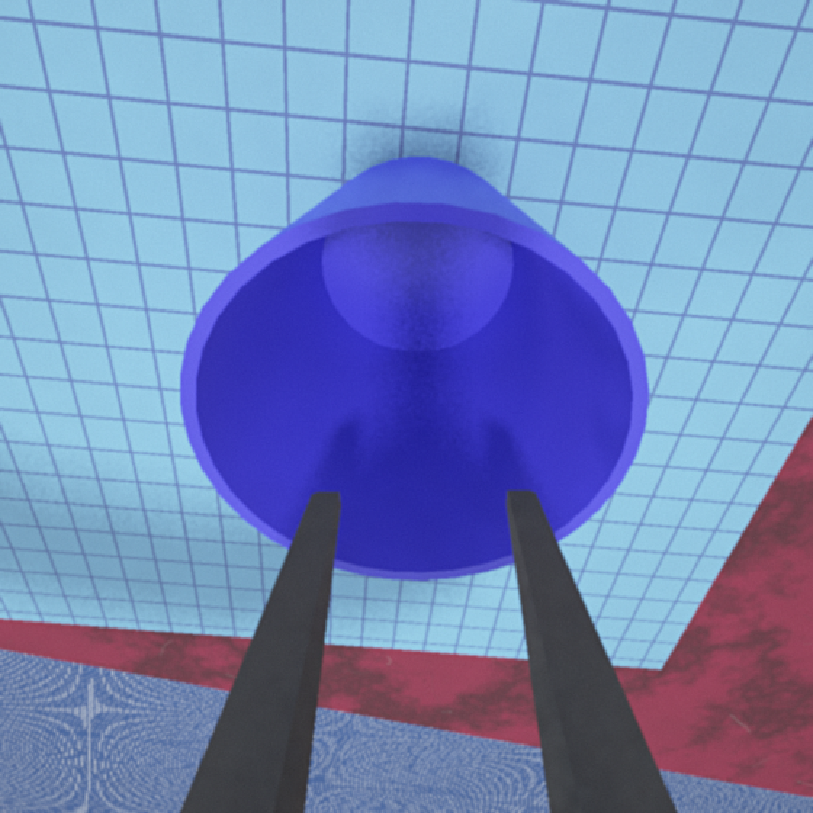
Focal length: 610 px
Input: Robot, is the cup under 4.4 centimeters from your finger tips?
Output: No.
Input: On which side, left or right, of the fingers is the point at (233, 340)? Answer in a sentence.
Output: To grasp the point at (233, 340), the jaws have to slide left.
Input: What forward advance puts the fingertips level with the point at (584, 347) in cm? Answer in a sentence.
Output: The approach depth from the fingertips to the point at (584, 347) is about 2.5 centimeters.
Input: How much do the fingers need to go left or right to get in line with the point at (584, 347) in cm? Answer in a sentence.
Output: Measured left/right from the fingertips, the point at (584, 347) sits 3.6 centimeters right.
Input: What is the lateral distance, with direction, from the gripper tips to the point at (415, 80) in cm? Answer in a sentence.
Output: Seen from the wrist camera, the point at (415, 80) is offset from the fingertips by 0.2 centimeters left.
